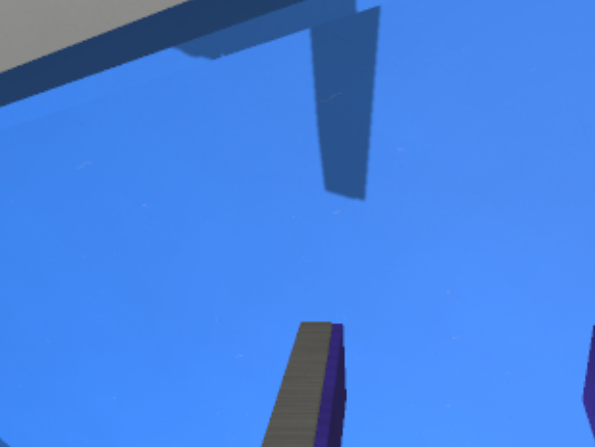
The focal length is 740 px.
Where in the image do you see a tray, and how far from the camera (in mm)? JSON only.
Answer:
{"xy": [334, 193], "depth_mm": 136}

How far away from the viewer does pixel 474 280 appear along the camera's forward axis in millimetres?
137

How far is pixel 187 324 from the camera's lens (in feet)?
0.590

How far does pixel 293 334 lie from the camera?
0.168m

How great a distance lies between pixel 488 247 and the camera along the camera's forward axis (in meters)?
0.131

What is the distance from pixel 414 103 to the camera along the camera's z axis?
0.117m

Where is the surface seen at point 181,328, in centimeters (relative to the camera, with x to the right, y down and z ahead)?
(-2.7, 2.5, 18.2)

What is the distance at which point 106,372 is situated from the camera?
208mm

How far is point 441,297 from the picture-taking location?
0.144 m

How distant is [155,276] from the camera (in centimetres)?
17.1

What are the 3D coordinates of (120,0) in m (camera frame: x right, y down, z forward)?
(-0.029, -0.036, 0.129)
